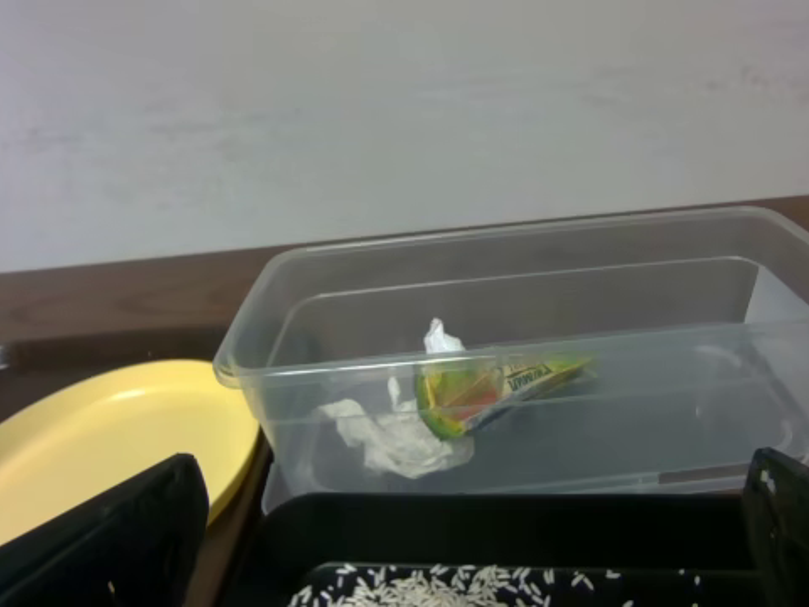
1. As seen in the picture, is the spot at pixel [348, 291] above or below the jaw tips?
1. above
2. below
1
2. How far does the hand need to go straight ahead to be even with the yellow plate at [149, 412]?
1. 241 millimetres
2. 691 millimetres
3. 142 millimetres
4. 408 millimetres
1
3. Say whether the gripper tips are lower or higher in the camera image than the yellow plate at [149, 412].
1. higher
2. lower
2
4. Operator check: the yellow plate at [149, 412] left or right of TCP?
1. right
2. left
2
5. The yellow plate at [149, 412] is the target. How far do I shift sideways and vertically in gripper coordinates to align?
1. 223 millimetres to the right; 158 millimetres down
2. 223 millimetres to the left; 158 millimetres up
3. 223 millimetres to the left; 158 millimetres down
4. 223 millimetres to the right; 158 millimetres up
3
